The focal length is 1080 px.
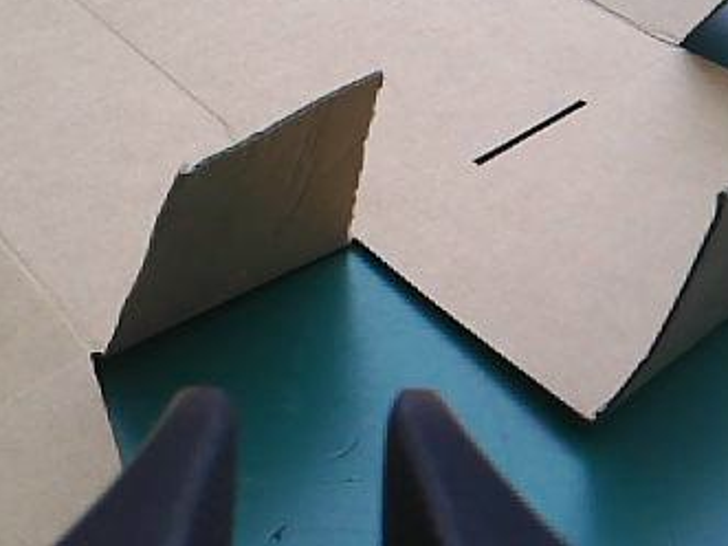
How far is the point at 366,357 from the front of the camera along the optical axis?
1.118 feet

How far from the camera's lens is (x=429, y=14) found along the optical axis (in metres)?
0.476

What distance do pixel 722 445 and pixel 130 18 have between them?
0.966 ft

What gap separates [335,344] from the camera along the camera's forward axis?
1.127ft

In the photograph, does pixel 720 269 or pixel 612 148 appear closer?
pixel 720 269

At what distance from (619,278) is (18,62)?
0.254m

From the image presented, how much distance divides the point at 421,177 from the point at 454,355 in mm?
84

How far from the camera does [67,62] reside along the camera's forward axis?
44.1 cm

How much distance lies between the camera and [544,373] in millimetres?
340

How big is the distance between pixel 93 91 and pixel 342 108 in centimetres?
16.1

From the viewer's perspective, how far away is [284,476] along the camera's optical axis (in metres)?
0.310

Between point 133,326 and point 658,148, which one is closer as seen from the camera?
point 133,326

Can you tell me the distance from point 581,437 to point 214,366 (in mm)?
111

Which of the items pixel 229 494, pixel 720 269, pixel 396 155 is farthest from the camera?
pixel 396 155

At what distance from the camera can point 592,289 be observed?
0.366 meters

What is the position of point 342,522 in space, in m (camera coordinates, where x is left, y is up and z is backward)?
(0.006, -0.067, -0.301)

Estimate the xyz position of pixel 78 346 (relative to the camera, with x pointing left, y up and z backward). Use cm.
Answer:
(8.9, -2.3, -33.8)

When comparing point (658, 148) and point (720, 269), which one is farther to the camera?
point (658, 148)

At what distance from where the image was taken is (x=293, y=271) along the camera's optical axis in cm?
36.3

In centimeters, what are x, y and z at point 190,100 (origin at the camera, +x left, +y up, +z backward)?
(7.0, 6.9, -42.8)

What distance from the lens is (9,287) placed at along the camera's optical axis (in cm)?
35.4

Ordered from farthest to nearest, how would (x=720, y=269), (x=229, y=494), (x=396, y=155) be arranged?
(x=396, y=155) → (x=720, y=269) → (x=229, y=494)

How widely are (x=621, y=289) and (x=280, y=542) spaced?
0.144 metres
